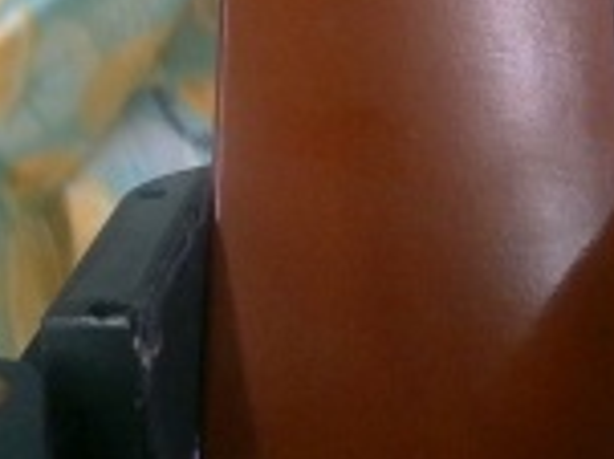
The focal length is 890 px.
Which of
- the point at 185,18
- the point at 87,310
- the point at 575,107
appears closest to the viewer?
the point at 87,310

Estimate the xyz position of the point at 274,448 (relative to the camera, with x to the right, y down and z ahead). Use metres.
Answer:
(-0.003, 0.021, 0.086)

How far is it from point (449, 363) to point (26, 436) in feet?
0.14

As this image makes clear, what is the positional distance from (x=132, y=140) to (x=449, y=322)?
0.20 m

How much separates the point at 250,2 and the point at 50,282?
16.6cm

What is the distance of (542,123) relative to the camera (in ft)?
0.30

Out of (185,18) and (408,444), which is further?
(185,18)

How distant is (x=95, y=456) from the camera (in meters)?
0.07

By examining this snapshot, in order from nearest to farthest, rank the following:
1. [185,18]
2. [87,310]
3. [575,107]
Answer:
[87,310], [575,107], [185,18]

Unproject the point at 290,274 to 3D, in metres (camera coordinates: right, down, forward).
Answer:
(-0.002, 0.004, 0.090)

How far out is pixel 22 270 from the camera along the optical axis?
0.23 m

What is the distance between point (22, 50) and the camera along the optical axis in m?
0.19

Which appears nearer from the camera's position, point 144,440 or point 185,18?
point 144,440

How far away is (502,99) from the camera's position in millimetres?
93

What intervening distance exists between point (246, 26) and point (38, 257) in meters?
0.16

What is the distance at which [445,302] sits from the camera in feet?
0.29

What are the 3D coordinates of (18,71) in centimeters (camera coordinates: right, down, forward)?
(-6.4, -3.5, 19.8)

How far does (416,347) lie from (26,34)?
0.14m

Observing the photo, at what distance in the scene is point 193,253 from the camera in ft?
0.28

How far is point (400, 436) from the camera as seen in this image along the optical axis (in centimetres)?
8.6

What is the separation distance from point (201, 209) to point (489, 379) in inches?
1.33

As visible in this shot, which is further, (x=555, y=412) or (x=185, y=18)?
(x=185, y=18)

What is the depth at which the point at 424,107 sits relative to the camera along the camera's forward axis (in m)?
0.09
